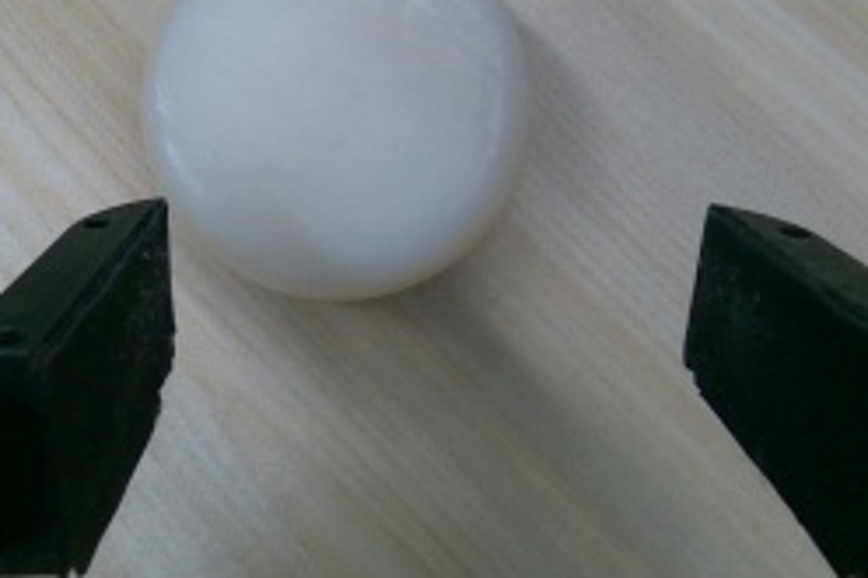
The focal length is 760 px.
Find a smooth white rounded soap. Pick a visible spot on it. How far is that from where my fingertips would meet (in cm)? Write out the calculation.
Where the fingertips would meet: at (415, 247), depth ~ 11.2 cm
Smooth white rounded soap: at (337, 75), depth ~ 12.1 cm
Ahead = object depth - fingertip depth = 12.1 - 11.2 = 0.9 cm
Right of the fingertips ~ -1.2 cm
Down from the fingertips ~ -2.7 cm
Straight-line distance = sqrt(ahead**2 + right**2 + down**2) = sqrt(0.9**2 + (-1.2)**2 + (-2.7)**2) = 3.1 cm
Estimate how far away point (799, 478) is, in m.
0.077
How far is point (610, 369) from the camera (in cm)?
14.8
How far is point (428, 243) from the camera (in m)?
0.121
